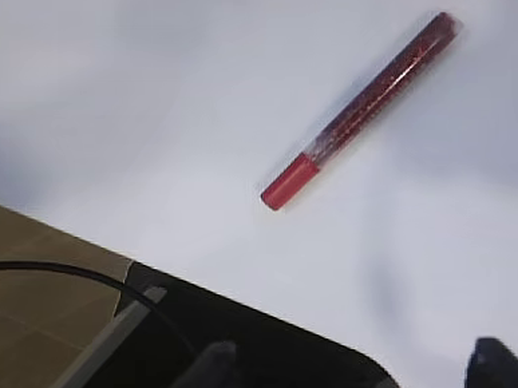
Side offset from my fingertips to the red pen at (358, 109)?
0.9 cm to the right
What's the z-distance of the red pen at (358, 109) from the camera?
32.8 cm
